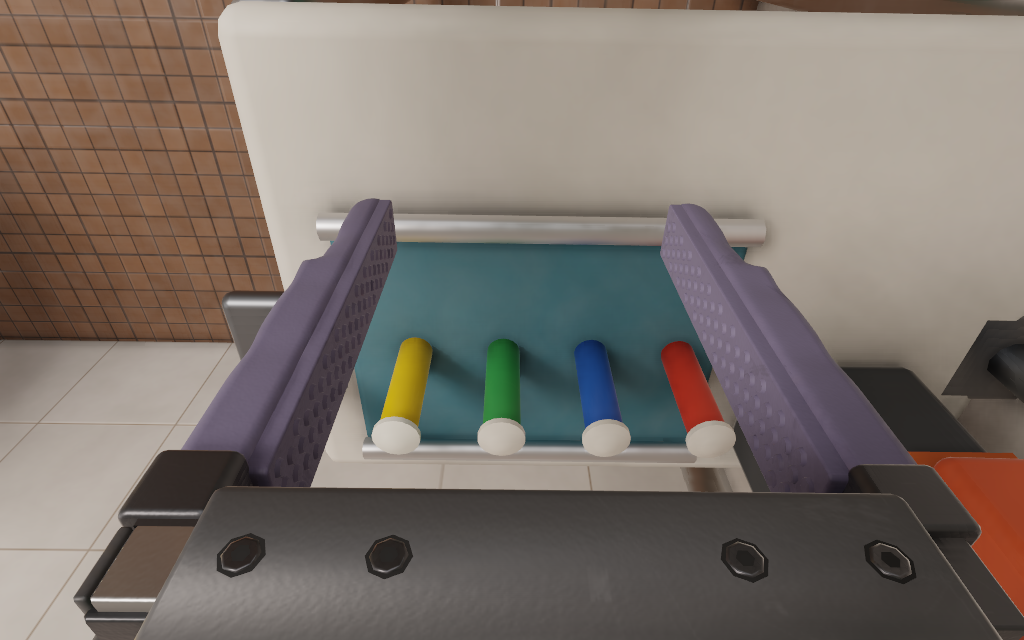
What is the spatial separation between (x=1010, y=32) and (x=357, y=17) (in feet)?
1.257

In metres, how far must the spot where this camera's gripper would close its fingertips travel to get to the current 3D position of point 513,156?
0.211

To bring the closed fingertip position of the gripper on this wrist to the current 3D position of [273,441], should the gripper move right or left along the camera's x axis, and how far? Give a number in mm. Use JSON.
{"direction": "left", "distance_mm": 42}

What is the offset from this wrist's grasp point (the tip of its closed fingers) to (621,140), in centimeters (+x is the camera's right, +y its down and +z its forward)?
(6.5, -8.8, 18.9)

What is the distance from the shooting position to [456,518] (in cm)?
6.0

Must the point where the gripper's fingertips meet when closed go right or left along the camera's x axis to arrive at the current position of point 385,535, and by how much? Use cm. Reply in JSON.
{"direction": "left", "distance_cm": 1.9}

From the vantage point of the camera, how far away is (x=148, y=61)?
1.063 metres

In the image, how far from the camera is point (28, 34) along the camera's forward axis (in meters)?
1.036

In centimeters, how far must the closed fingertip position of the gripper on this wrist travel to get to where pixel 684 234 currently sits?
4.5

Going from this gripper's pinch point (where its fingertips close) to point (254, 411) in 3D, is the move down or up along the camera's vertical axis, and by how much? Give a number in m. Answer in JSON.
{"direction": "down", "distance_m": 0.043}

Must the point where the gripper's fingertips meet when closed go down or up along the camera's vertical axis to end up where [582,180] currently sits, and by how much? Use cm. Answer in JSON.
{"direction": "up", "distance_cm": 6.6}

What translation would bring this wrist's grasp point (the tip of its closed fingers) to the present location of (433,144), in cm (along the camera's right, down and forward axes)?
(-5.6, -8.6, 19.1)

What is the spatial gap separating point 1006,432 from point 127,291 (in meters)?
1.658

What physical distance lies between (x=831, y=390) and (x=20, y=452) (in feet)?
4.993

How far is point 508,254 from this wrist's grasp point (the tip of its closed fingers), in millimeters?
227

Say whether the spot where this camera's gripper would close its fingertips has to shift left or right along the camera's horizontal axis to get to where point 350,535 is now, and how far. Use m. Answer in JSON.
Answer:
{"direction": "left", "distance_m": 0.023}

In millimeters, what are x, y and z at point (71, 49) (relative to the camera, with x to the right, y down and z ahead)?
(-844, -518, 1051)

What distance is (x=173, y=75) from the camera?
107.7cm

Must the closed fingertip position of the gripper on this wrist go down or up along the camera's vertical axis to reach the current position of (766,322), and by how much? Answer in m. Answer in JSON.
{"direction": "down", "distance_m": 0.029}

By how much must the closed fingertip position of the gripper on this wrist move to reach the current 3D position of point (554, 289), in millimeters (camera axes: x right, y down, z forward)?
(26, 5, 242)
